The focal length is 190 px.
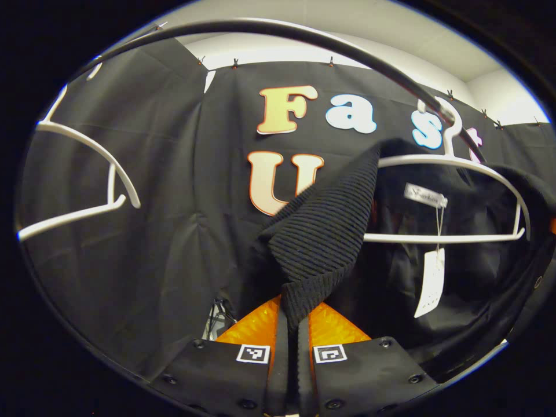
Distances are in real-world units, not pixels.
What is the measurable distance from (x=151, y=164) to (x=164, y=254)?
0.442 meters

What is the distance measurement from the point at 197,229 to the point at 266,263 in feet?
2.792

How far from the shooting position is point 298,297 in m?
0.090

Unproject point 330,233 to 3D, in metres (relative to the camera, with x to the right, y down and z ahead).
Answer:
(0.030, 0.017, 0.103)

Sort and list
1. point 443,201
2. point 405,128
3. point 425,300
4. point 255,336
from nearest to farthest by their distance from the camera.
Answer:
point 255,336
point 425,300
point 443,201
point 405,128

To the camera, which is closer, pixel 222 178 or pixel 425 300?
pixel 425 300

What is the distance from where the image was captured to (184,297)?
742mm

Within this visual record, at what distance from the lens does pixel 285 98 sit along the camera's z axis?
2.659 ft

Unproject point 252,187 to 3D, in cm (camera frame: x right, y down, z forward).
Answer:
(-12.1, -11.4, 87.2)

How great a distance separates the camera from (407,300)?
12.3 centimetres

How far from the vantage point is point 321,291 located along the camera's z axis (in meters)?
0.091

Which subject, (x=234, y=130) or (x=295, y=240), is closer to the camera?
(x=295, y=240)

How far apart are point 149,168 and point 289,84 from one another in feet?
2.812

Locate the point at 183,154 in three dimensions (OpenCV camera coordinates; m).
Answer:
(-0.474, -0.300, 0.800)

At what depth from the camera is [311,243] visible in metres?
0.101

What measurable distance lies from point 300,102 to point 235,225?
794 millimetres

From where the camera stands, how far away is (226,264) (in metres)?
0.939

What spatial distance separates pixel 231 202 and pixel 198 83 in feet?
2.867

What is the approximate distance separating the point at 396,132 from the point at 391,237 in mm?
833

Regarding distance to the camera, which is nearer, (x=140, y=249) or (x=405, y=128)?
(x=140, y=249)

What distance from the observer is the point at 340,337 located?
0.215 ft

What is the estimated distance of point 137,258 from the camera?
56.0cm

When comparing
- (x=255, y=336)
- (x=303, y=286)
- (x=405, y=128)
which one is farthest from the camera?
(x=405, y=128)
